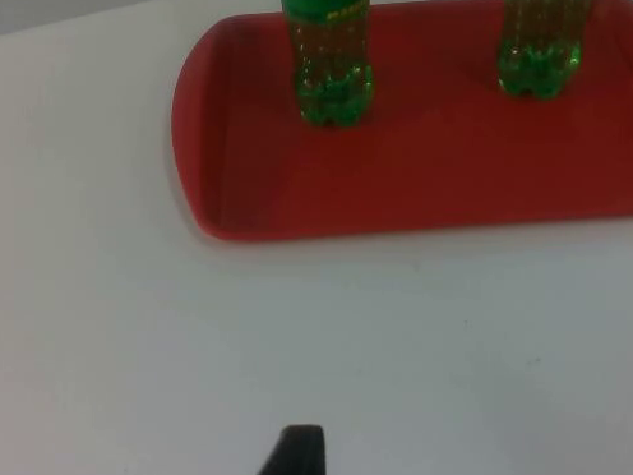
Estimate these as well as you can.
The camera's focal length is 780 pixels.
Report the depth value at point [208, 153]. Reply in plain English. Approximately 55.7 cm.
Where along the depth axis is point [467, 118], counting from the camera? Reply in plain English. Its depth is about 58.8 cm.
What is the depth value of point [545, 342]? Reply in plain English. It's 45.6 cm away.
